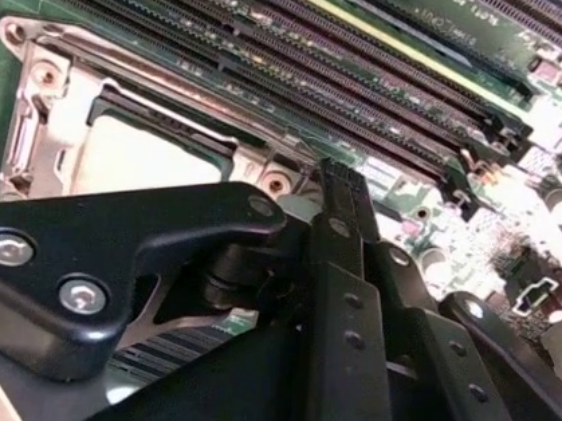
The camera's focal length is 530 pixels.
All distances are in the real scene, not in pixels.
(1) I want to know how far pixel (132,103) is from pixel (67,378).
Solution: around 9.6 cm
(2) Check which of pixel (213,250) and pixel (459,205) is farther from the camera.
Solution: pixel (459,205)
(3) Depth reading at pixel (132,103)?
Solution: around 15.0 cm
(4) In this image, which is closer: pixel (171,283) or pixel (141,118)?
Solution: pixel (171,283)
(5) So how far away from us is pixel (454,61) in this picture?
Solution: around 12.6 cm
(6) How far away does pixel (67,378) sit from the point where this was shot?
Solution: around 7.0 cm
